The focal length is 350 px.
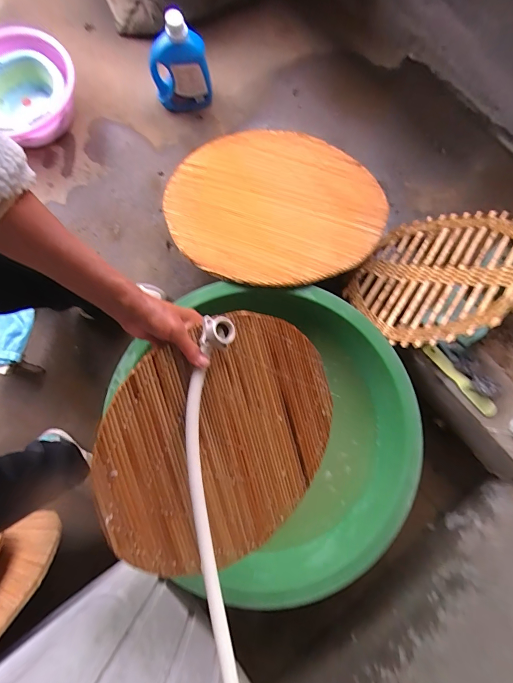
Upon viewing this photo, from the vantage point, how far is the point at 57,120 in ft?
4.02

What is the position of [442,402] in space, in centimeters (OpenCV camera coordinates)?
(47.9, 15.6, 90.5)

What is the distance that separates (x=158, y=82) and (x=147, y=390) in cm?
121.4

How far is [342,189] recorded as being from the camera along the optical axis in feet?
3.43

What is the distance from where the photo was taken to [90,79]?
128.7 centimetres

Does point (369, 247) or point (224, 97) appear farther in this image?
point (224, 97)

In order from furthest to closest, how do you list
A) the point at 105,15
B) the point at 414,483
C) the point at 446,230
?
the point at 105,15 → the point at 446,230 → the point at 414,483

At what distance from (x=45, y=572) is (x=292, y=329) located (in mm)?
702

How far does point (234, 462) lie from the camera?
1.759 ft

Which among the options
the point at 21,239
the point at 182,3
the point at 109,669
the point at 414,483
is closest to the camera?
the point at 21,239

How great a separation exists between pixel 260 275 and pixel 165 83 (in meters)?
0.82

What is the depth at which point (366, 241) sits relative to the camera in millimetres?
959

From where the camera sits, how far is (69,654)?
496mm

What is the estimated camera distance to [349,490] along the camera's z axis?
909 mm

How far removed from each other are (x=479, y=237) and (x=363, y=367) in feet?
1.55

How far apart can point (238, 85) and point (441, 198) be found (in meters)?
0.80

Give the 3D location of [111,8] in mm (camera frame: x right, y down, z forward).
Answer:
(-556, -1274, 1345)

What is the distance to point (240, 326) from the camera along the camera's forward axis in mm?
499

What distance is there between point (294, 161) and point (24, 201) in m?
0.95

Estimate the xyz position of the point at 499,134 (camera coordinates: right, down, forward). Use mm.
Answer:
(801, -683, 1162)

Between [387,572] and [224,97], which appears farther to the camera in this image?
[224,97]

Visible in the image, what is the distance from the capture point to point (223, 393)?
1.656 feet

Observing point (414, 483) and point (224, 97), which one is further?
point (224, 97)
